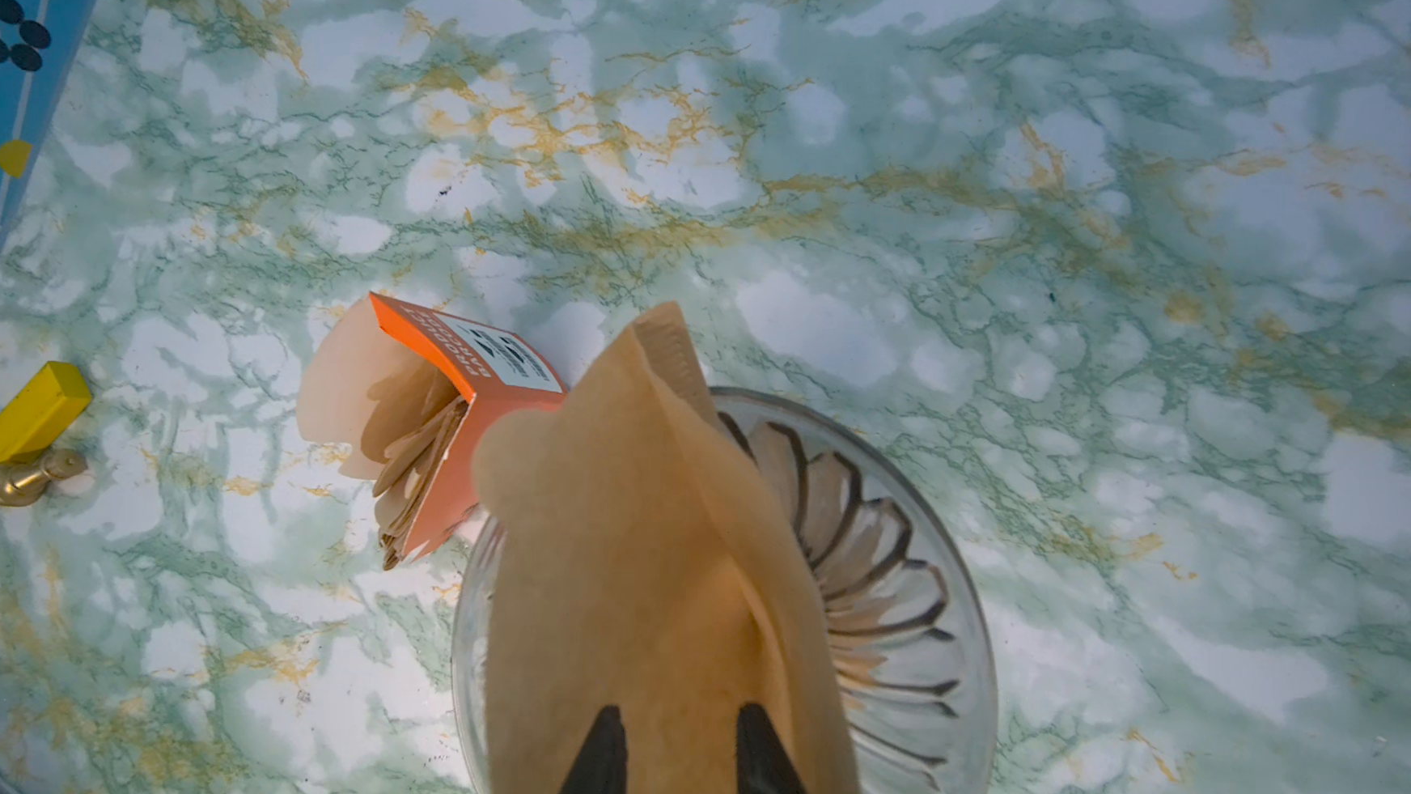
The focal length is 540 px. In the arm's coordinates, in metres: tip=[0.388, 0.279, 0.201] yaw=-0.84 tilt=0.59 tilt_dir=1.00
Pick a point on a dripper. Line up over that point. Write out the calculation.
Dripper: at (876, 542)
Going straight down, the gripper lands at: (673, 732)
Gap right in the picture ≈ 0.039 m
Gap up in the picture ≈ 0.028 m
Picture right, in the arm's axes = (cos(yaw), sin(yaw)) = (cos(-0.84), sin(-0.84)) = (0.667, -0.745)
Picture up, in the arm's axes = (-sin(yaw), cos(yaw)) = (0.745, 0.667)
Move = gap right × picture right + gap up × picture up = 0.039 × (0.667, -0.745) + 0.028 × (0.745, 0.667) = (0.047, -0.010) m
Target = tip + move = (0.388, 0.279) + (0.047, -0.010) = (0.435, 0.269) m
Distance to move = √(0.047² + (-0.010)²) = 0.048 m
Already lined up (within 0.02 m)? 0.048 ≥ 0.02, so no
